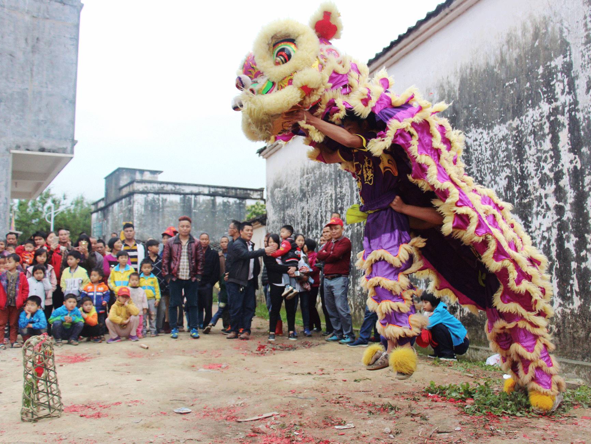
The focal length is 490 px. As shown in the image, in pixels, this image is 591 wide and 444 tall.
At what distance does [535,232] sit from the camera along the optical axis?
15.6 ft

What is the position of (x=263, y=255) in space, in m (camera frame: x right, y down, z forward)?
(-0.46, 0.47, 7.00)

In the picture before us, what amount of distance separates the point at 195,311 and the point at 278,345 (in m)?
1.46

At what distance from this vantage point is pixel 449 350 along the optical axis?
5.44 m

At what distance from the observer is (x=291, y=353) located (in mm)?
6067

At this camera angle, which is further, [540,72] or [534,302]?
[540,72]

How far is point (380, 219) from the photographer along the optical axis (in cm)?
318

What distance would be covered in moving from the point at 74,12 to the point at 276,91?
9.93m

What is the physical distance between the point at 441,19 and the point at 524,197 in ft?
8.27

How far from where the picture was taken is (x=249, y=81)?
10.6ft

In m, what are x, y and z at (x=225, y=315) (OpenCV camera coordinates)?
(-1.17, 1.56, 8.13)

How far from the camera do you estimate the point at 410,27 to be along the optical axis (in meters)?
6.33

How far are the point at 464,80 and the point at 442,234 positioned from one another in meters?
2.96

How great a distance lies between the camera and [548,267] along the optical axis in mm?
4611

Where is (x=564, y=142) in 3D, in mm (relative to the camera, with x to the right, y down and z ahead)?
(2456, -720, 4451)

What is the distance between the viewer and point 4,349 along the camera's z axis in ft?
20.8

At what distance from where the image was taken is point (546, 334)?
3.37 metres

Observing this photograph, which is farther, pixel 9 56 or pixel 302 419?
pixel 9 56

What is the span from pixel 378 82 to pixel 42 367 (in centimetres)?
298

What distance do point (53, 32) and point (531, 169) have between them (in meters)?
10.2

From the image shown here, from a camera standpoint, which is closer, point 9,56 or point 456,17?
point 456,17

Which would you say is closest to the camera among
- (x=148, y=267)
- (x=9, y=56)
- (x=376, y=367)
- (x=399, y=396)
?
(x=376, y=367)

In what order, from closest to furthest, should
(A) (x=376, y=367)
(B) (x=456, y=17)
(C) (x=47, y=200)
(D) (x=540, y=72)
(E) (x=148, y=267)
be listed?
(A) (x=376, y=367), (D) (x=540, y=72), (B) (x=456, y=17), (E) (x=148, y=267), (C) (x=47, y=200)
